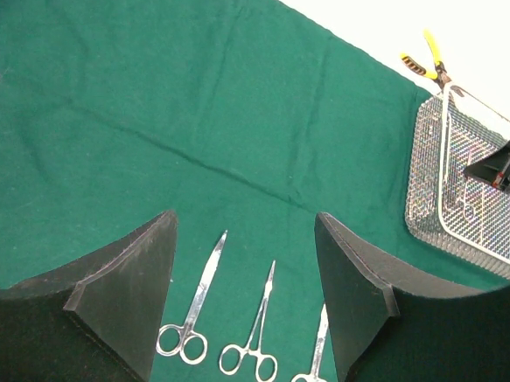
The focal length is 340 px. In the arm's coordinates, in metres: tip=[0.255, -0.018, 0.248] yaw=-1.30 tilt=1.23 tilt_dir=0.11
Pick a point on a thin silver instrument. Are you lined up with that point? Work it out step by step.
Thin silver instrument: at (186, 334)
Where the gripper would land if it went straight down: (166, 260)
Error right in the picture ≈ 0.026 m
Error up in the picture ≈ -0.072 m
Picture right, in the arm's axes = (cos(yaw), sin(yaw)) = (cos(-1.30), sin(-1.30)) = (0.267, -0.964)
Picture up, in the arm's axes = (-sin(yaw), cos(yaw)) = (0.964, 0.267)
Move = error right * picture right + error up * picture up = 0.026 * (0.267, -0.964) + (-0.072) * (0.964, 0.267) = (-0.062, -0.044) m
New position = tip + move = (0.255, -0.018) + (-0.062, -0.044) = (0.193, -0.062) m
Length of the move = sqrt((-0.062)^2 + (-0.044)^2) = 0.076 m
Lined up (within 0.02 m)? 0.076 >= 0.02, so no
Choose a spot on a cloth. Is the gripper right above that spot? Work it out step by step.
Cloth: at (150, 88)
Where the gripper would land if it went straight down: (166, 260)
Error right in the picture ≈ -0.035 m
Error up in the picture ≈ 0.195 m
Picture right, in the arm's axes = (cos(yaw), sin(yaw)) = (cos(-1.30), sin(-1.30)) = (0.267, -0.964)
Picture up, in the arm's axes = (-sin(yaw), cos(yaw)) = (0.964, 0.267)
Move = error right * picture right + error up * picture up = -0.035 * (0.267, -0.964) + 0.195 * (0.964, 0.267) = (0.179, 0.086) m
New position = tip + move = (0.255, -0.018) + (0.179, 0.086) = (0.434, 0.068) m
Length of the move = sqrt(0.179^2 + 0.086^2) = 0.199 m
Lined up (within 0.02 m)? 0.199 >= 0.02, so no
